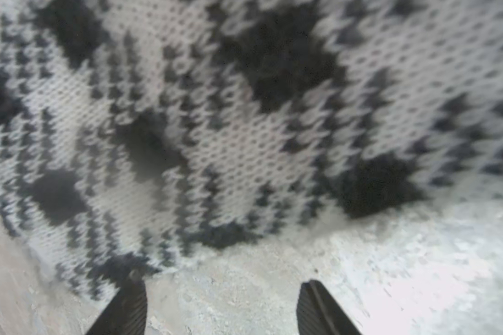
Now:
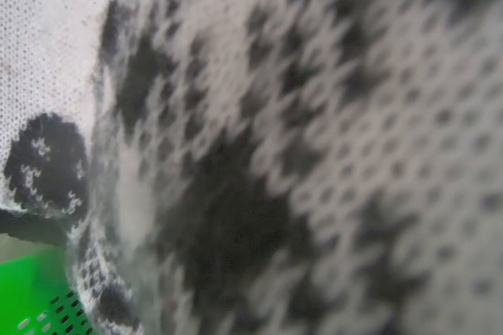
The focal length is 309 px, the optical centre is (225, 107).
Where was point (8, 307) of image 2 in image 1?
out of view
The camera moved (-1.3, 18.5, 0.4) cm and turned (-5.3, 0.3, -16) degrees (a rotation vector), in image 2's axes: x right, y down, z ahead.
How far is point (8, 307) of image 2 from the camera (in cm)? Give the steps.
Same point in image 1: out of view, so can't triangulate
Depth ≈ 20.0 cm
